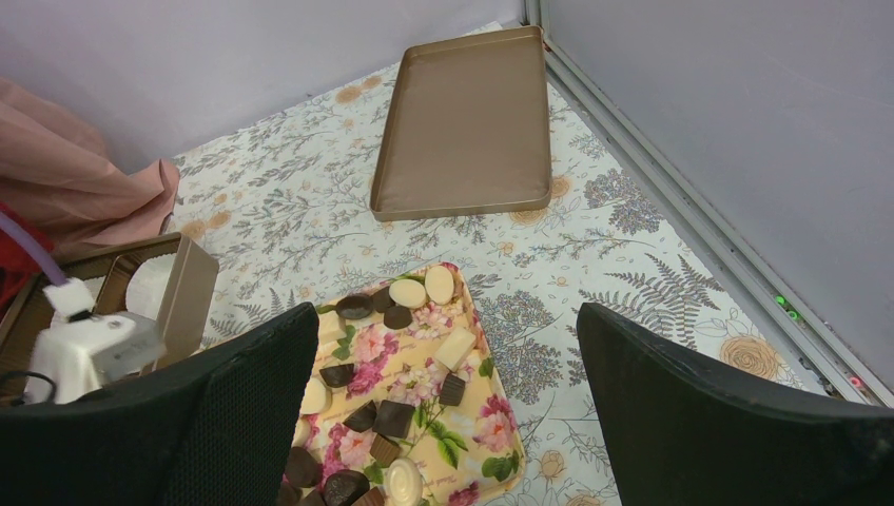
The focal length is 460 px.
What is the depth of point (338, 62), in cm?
66.9
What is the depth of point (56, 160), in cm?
47.6
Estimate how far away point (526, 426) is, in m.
0.36
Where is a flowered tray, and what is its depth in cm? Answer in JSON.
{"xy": [464, 447], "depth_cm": 36.2}
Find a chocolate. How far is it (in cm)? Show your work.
Location: (395, 411)
Endpoints: (389, 435), (398, 403)
Size in the image = sqrt((398 - 389)^2 + (435 - 403)^2) = 33 px
Physical size: about 2.6 cm
Depth = focal length * physical size / size in the image = 460 * 2.6 / 33 = 36.2 cm
